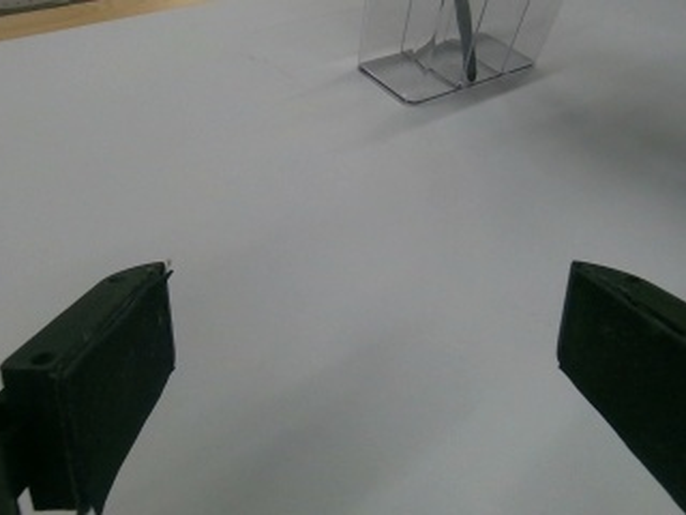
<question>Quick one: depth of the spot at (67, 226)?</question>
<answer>0.202 m</answer>
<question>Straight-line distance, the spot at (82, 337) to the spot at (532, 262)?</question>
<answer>0.196 m</answer>
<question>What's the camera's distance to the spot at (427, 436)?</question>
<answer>0.158 m</answer>
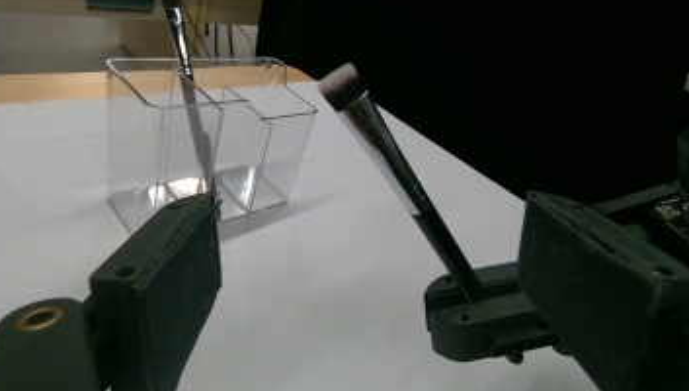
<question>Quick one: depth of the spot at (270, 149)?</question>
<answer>0.293 m</answer>
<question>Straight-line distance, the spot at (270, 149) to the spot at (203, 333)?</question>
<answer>0.127 m</answer>
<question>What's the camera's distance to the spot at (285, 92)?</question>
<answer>0.324 m</answer>
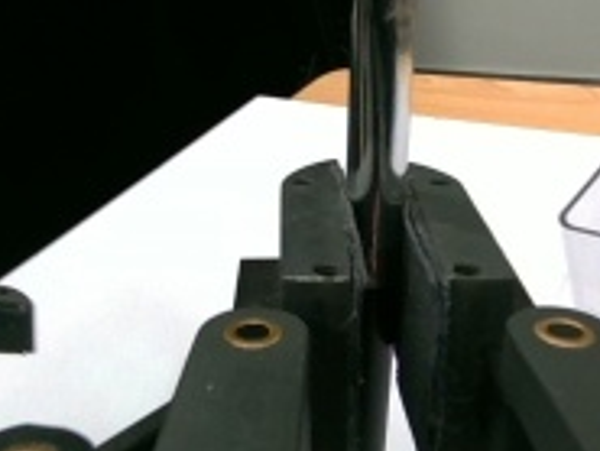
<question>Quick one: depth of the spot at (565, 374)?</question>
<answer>0.064 m</answer>
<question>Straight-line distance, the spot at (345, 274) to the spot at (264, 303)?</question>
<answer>0.011 m</answer>
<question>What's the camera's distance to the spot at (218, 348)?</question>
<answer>0.070 m</answer>
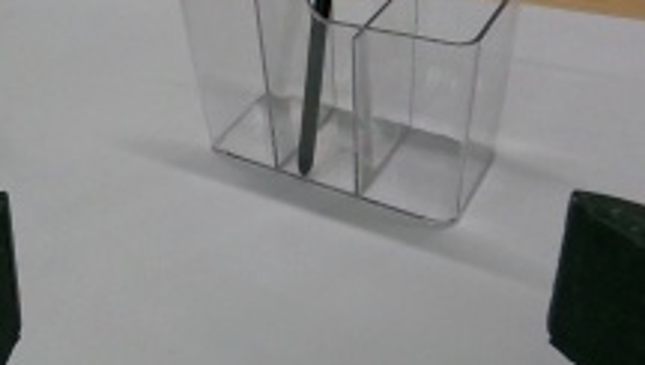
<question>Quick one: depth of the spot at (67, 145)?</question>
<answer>0.338 m</answer>
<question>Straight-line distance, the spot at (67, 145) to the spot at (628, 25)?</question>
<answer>0.319 m</answer>
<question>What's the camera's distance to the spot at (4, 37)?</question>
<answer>0.440 m</answer>
